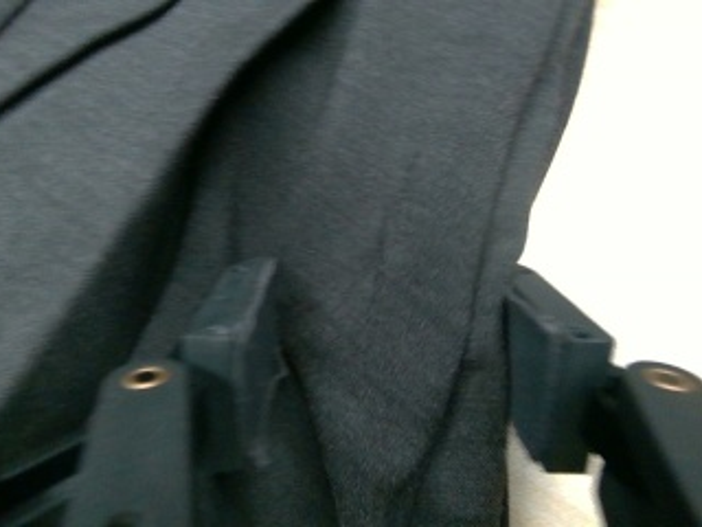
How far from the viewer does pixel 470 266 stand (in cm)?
9.6

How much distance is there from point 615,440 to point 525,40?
0.114m

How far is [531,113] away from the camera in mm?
132

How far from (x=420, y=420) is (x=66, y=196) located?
0.263 ft

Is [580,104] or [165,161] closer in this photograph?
[165,161]

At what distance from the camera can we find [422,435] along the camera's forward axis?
0.291ft

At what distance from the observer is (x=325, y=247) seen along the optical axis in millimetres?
110

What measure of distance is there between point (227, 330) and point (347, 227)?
48 mm

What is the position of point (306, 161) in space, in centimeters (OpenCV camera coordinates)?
(-1.2, -2.7, 12.5)

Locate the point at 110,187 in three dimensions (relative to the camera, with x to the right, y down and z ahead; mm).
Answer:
(-47, -15, 91)

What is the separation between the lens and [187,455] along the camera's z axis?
0.054m

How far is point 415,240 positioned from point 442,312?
0.017m

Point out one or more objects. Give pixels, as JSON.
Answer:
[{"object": "skirt", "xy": [88, 220]}]

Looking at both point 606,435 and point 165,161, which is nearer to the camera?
point 606,435

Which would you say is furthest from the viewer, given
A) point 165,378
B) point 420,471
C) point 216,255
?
point 216,255

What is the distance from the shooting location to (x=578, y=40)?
141mm

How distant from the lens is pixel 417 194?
0.111 m

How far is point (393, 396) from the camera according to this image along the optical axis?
0.092 metres
